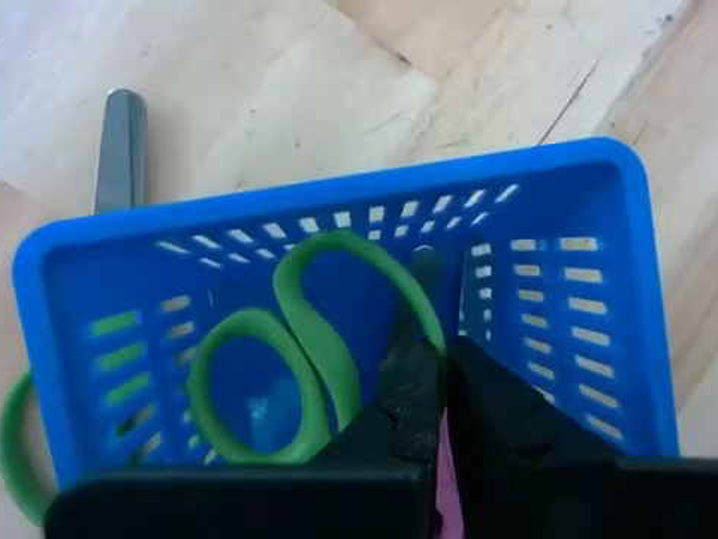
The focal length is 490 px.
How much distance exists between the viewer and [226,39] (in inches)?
5.50

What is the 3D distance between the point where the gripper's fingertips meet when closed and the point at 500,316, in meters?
0.038

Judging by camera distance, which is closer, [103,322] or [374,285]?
[103,322]

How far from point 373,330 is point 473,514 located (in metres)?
0.072

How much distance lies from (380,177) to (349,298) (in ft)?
0.208

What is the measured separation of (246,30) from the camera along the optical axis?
0.458 ft

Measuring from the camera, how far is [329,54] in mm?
141

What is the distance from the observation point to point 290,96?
141 millimetres

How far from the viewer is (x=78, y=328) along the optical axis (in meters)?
0.090

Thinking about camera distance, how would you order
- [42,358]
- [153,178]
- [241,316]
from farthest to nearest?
[153,178], [241,316], [42,358]

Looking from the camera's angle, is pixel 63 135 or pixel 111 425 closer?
pixel 111 425

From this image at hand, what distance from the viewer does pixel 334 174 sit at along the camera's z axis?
0.468 ft

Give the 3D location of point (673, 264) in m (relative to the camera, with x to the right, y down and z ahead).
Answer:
(0.100, -0.002, 0.146)

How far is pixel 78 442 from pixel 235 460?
0.145 ft

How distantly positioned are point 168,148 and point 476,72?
0.301 ft

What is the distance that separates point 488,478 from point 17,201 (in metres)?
0.145

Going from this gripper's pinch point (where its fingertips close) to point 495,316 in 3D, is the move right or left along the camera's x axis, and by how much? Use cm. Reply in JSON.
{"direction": "right", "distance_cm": 2.3}

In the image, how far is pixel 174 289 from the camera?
0.392 ft

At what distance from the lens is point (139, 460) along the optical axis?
104 mm

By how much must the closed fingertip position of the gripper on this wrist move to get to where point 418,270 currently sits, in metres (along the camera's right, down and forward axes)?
(-0.001, -0.020, 0.029)

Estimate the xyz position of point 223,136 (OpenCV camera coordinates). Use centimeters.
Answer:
(-3.8, -3.8, 14.1)

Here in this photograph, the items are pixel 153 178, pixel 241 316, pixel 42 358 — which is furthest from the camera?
pixel 153 178

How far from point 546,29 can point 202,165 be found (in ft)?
0.357

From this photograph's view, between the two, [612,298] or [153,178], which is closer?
[612,298]

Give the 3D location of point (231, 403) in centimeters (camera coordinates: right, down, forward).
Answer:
(-3.6, 3.8, 13.9)

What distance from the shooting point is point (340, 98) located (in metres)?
0.141

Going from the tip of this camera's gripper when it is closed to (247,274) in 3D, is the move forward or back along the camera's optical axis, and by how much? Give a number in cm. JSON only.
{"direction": "forward", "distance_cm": 3.0}
